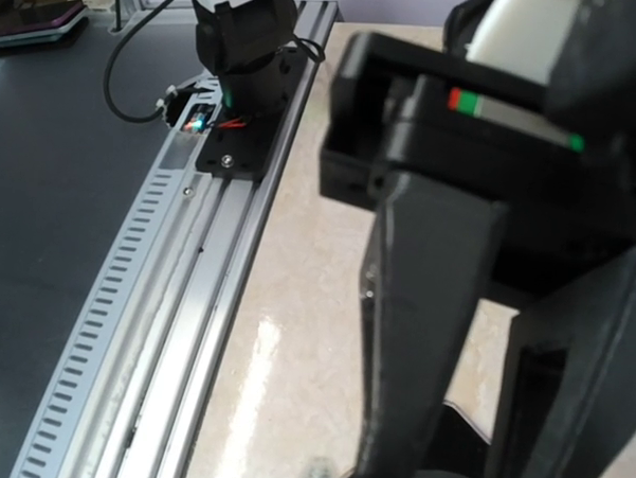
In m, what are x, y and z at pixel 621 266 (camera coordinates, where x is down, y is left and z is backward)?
(0.005, -0.055, -0.090)

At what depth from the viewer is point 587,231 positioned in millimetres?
92

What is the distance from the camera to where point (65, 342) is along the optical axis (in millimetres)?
417

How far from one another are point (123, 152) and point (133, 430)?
0.973ft

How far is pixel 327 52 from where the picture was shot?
610mm

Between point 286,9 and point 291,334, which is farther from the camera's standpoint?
point 286,9

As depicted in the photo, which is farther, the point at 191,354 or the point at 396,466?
the point at 191,354

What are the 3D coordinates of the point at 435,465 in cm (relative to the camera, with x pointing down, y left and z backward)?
(14.6, -7.6, -33.0)

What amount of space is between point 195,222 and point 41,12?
1.541ft

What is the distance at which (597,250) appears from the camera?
9.5cm

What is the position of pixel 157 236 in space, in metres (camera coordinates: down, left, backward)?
(-0.002, 0.144, -0.472)

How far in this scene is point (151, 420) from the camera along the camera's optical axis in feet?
1.228

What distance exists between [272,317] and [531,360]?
0.306 m

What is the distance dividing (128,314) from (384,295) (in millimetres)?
378

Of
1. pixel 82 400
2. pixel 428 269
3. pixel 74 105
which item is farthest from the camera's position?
pixel 74 105

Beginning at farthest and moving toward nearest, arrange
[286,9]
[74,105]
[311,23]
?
1. [311,23]
2. [74,105]
3. [286,9]

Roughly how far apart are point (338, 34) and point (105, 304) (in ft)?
1.359

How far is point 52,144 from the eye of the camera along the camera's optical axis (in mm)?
564

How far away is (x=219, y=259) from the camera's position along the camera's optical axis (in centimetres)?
45.2

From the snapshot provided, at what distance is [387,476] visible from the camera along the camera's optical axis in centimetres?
9.4

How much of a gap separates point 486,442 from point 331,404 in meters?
0.109

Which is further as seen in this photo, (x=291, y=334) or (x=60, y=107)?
(x=60, y=107)

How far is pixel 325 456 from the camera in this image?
35.0 cm
